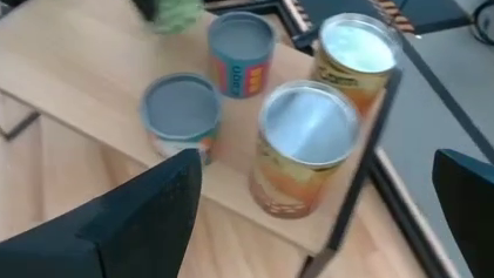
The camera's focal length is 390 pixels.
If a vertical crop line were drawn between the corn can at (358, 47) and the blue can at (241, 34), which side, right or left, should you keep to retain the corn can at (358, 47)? right
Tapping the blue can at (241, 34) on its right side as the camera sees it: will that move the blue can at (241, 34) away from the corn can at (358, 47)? yes
